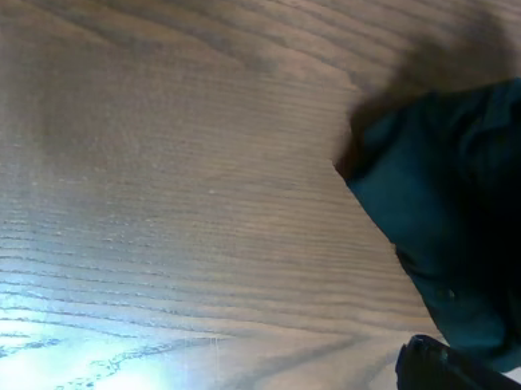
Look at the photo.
[request] The fabric at column 482, row 178 — left of the gripper or not? (yes/no)
[reply] no
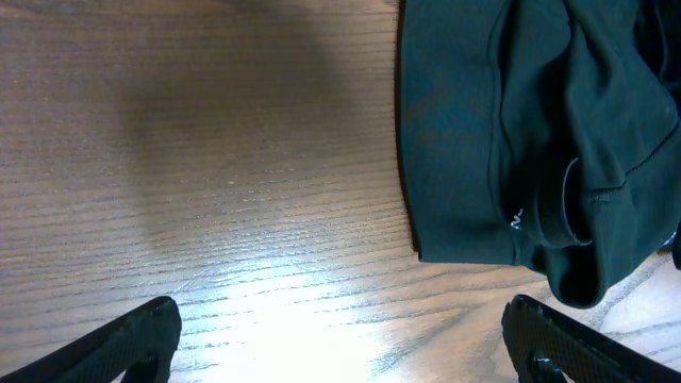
[request] The black fabric at column 540, row 131 — left of the gripper or not? (yes/no)
[reply] no
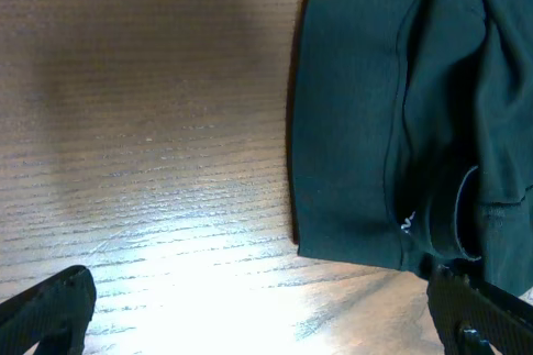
[request] The black fabric at column 452, row 128 — left of the gripper or not? (yes/no)
[reply] no
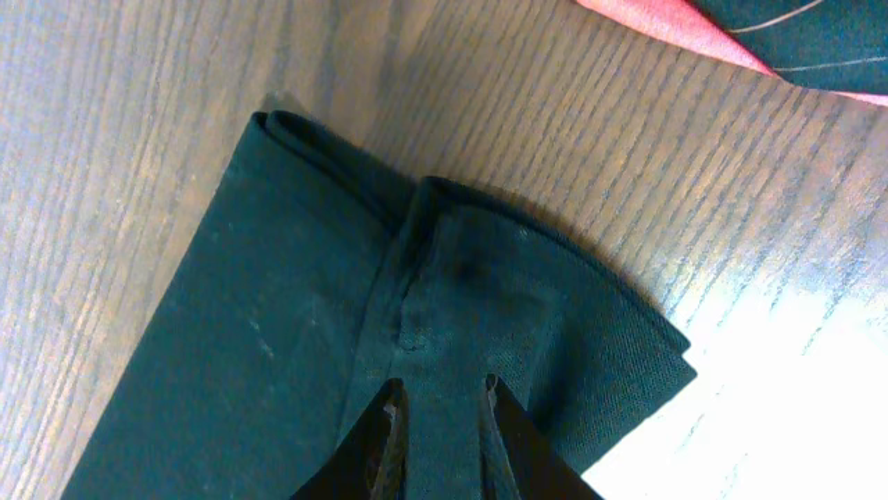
[request] The black fabric at column 819, row 40 — left of the gripper or not? (yes/no)
[reply] no
